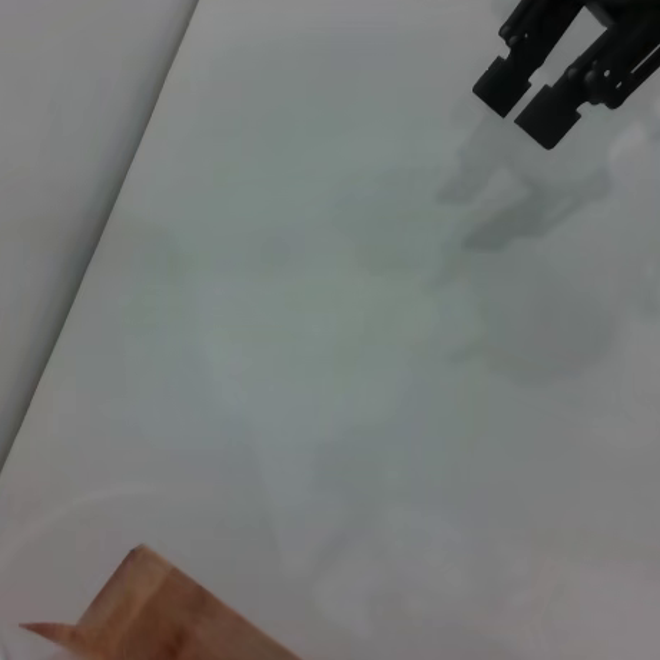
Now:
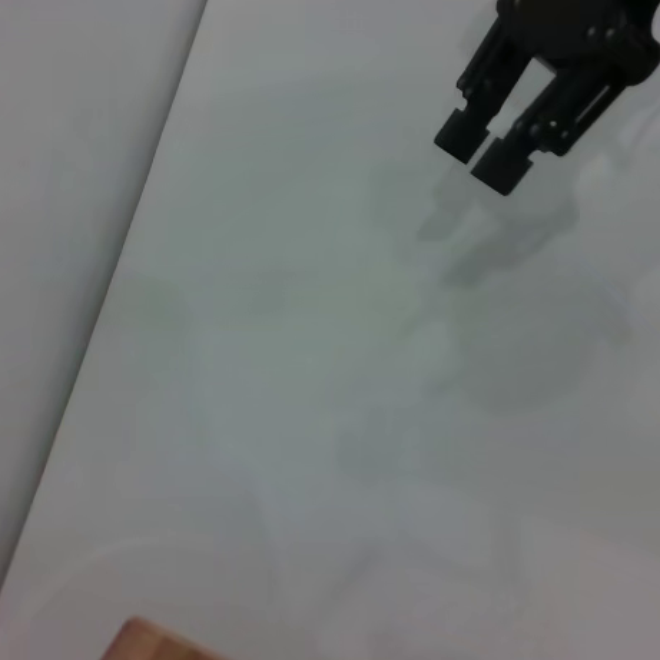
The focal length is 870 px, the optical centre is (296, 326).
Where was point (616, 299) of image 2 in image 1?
[643, 276]
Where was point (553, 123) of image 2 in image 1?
[607, 73]
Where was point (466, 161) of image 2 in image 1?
[504, 113]
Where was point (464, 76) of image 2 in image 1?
[508, 24]
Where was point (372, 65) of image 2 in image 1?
[399, 20]
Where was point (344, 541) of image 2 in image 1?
[342, 507]
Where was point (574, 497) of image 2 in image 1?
[588, 476]
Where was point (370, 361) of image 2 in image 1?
[379, 324]
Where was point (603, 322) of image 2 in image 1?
[628, 298]
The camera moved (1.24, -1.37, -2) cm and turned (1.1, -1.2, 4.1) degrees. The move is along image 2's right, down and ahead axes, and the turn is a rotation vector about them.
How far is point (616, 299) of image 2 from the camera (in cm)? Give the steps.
Match in image 1: (643, 276)
Lens distortion: small
Without the rotation = (643, 276) rotated by (-1.1, 1.2, -4.1) degrees = (660, 267)
Parallax in x = 660 − 616 = 44 px
Pixels from centre = 660 − 296 = 364 px
Depth = (focal length × move right − pixels from centre × move ahead) / parallax = (870 × 1.24 − 364 × (-2)) / 44 = (1078.8 − (-728)) / 44 = 1806.8 / 44 = 41.1 cm
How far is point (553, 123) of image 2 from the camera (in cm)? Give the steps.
Match in image 1: (607, 73)
Lens distortion: small
Without the rotation = (607, 73) rotated by (-1.1, 1.2, -4.1) degrees = (607, 67)
Parallax in y = 67 − 123 = -56 px
Pixels from centre = 67 − 326 = -259 px
Depth = (focal length × move down − pixels from centre × move ahead) / parallax = (870 × (-1.37) − (-259) × (-2)) / (-56) = (-1191.9 − 518) / (-56) = -1709.9 / (-56) = 30.5 cm
